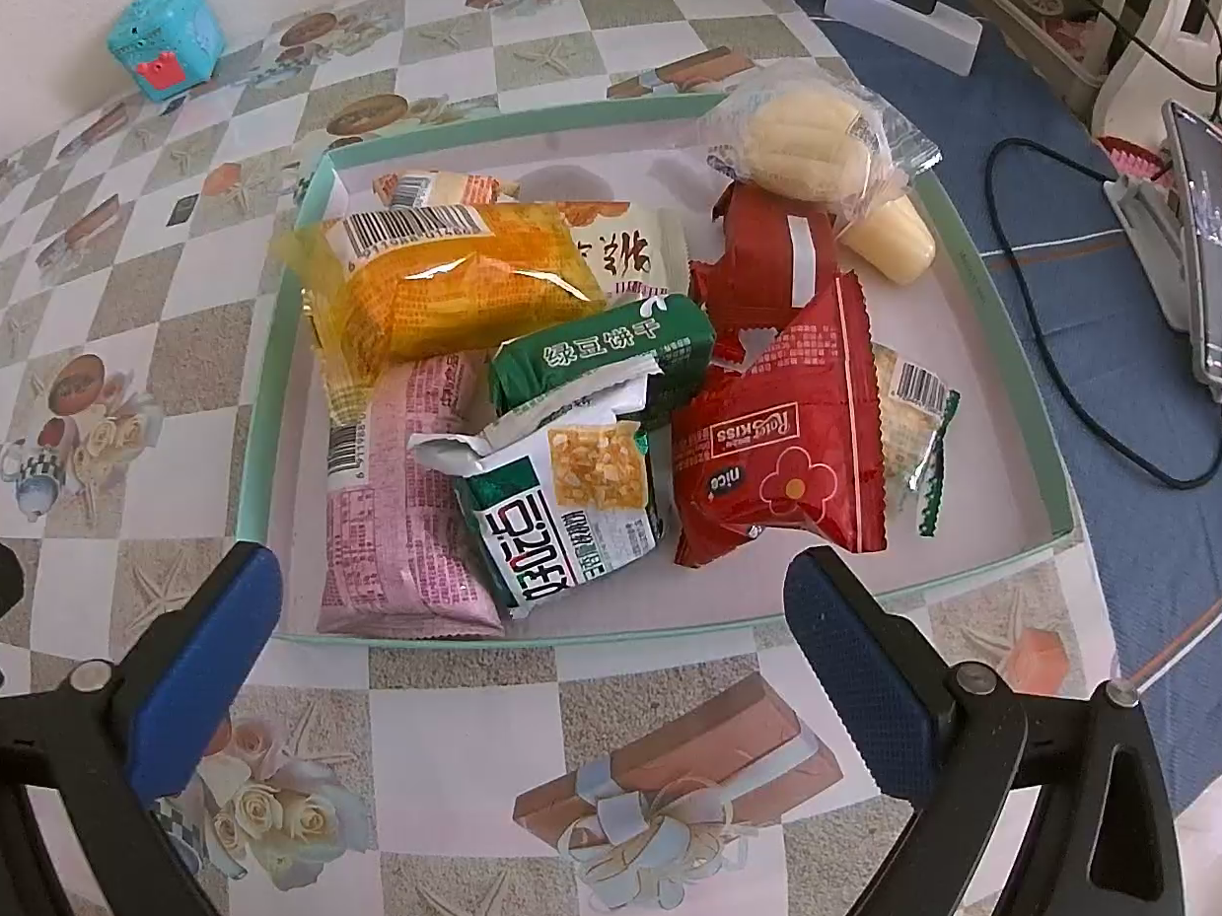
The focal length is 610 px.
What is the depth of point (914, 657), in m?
0.07
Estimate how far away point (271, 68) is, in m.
0.42
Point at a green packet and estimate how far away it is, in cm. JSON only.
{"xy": [552, 482], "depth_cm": 16.0}
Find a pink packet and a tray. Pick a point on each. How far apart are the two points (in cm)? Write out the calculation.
Pink packet: at (398, 553), depth ≈ 17.4 cm
Tray: at (1007, 491), depth ≈ 17.8 cm
Gap in the image plane ≈ 22.4 cm
Depth gap = 17.8 - 17.4 = 0.4 cm
Total distance = √(gap in the image plane² + depth gap²) = √(22.4² + 0.4²) = 22.4 cm
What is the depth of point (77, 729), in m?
0.05
